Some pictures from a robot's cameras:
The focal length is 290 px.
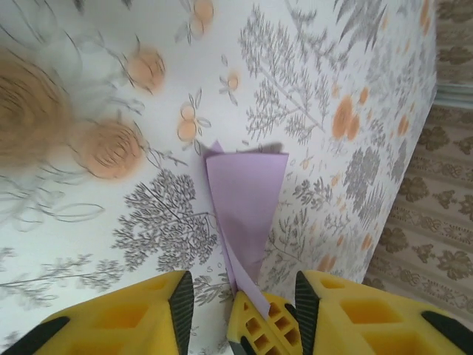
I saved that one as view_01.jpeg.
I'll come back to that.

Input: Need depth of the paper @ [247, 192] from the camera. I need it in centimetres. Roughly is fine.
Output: 21cm
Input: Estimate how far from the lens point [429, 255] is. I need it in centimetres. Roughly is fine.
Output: 67cm
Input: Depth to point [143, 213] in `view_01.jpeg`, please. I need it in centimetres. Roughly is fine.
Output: 15cm
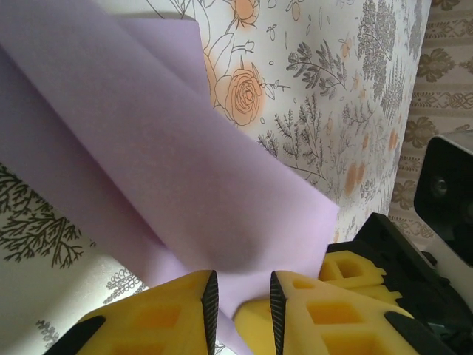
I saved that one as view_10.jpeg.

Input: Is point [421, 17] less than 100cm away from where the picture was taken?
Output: yes
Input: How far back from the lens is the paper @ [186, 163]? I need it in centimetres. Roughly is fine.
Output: 9cm
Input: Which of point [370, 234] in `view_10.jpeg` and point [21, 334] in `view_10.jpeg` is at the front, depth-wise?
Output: point [21, 334] in `view_10.jpeg`
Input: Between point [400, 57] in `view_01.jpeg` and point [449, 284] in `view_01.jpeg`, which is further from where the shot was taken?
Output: point [449, 284] in `view_01.jpeg`
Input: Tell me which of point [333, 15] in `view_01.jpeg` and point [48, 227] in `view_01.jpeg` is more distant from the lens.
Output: point [333, 15] in `view_01.jpeg`
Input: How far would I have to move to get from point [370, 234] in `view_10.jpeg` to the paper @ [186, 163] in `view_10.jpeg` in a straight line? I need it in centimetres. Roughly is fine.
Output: 12cm
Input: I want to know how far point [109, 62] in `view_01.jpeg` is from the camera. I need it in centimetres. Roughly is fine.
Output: 12cm
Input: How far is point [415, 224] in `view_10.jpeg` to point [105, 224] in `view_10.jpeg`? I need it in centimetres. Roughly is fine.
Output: 70cm
